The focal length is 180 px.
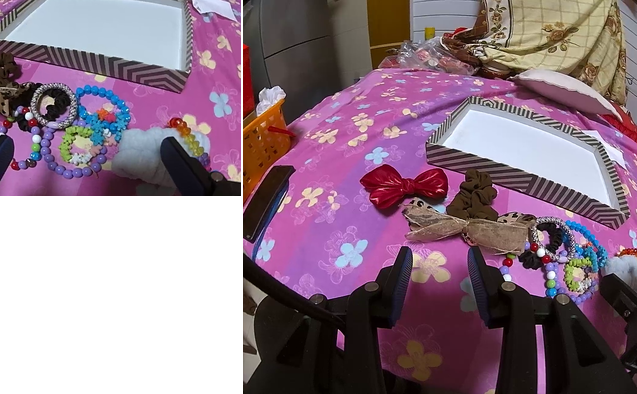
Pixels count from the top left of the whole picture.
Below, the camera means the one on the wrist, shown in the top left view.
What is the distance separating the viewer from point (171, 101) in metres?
0.207

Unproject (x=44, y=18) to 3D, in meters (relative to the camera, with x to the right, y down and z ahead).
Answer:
(-0.149, -0.161, 0.314)

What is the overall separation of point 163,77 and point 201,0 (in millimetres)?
259

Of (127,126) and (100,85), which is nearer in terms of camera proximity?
(127,126)

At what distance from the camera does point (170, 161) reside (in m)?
0.103

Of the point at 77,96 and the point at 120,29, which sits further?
the point at 120,29

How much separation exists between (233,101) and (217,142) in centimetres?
6.7

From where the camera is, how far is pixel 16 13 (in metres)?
0.291

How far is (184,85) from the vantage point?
0.646 ft

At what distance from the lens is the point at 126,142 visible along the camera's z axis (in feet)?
0.495

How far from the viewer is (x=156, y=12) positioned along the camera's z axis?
0.315m

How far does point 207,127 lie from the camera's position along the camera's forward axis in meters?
0.186

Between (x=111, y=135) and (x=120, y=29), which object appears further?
(x=120, y=29)

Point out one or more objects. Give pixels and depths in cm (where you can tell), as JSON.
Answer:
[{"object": "rainbow bead bracelet", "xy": [184, 131]}, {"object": "empty striped box", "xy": [108, 64], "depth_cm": 20.4}, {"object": "pink flowered cloth", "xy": [240, 49]}]

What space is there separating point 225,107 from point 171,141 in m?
0.139

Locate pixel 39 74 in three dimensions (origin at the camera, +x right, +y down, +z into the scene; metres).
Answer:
(-0.113, -0.033, 0.232)

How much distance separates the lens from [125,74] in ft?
0.693

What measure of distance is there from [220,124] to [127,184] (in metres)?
0.125
